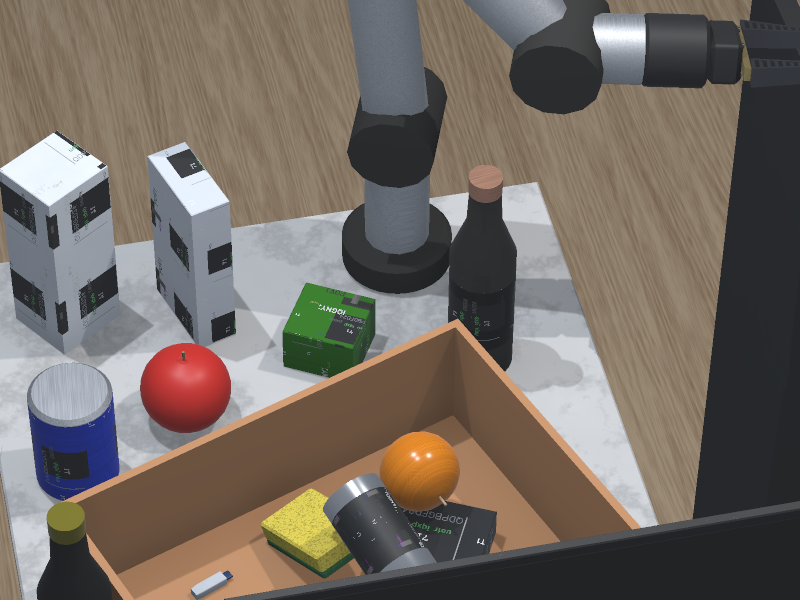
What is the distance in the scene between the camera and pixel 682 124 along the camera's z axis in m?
4.42

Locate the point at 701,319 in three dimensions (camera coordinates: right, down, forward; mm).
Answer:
(397, 26, 4161)

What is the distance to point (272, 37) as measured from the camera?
4.54 meters

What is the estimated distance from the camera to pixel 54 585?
252.2 cm

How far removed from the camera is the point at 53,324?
289.5 centimetres

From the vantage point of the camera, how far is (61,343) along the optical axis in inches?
114.34

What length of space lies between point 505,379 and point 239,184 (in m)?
1.64

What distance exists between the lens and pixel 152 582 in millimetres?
2728

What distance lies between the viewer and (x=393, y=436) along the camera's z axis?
2.83 metres

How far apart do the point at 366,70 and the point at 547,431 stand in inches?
14.43

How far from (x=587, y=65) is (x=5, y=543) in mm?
1463

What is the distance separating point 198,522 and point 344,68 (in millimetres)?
1820

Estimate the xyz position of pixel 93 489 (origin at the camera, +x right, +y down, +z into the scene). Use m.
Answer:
(-0.256, 0.159, 2.647)

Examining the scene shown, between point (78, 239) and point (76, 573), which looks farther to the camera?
point (78, 239)

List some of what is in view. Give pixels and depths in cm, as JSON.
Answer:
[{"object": "bottle", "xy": [484, 268], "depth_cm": 279.1}]

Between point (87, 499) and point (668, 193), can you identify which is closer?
point (87, 499)

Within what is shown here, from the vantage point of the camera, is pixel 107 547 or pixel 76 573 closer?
pixel 76 573

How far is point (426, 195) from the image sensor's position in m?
2.92
